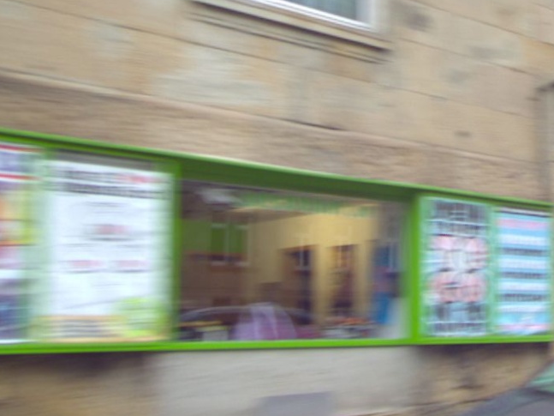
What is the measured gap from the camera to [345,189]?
24.6 ft

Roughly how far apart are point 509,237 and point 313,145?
2328 millimetres

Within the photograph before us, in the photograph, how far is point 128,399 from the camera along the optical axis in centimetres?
636

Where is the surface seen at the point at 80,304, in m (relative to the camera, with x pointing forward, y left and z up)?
(6.13, 1.31, -0.65)

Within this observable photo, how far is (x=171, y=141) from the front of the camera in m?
6.71

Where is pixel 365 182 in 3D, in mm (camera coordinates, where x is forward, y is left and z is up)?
(7552, -789, 218)

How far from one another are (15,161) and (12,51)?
76 centimetres

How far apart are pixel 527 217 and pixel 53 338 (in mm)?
4733

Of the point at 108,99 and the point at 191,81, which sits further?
the point at 191,81

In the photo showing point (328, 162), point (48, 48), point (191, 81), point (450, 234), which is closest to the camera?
point (48, 48)

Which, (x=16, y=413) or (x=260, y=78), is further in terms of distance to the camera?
(x=260, y=78)

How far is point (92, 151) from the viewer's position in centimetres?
631

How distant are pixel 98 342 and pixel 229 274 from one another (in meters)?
6.73

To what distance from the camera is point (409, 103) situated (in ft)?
26.3

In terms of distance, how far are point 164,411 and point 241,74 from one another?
264 cm

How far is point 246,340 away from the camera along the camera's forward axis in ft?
22.5

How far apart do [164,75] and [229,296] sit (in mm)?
6384

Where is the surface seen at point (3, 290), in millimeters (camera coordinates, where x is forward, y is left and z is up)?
(5904, 1730, -529)

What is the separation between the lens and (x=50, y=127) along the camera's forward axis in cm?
627

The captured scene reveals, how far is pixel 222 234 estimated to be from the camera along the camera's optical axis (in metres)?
12.5

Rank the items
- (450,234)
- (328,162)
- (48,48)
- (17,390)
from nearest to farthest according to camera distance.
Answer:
(17,390) → (48,48) → (328,162) → (450,234)

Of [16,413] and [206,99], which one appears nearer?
[16,413]

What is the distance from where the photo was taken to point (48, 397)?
20.0ft
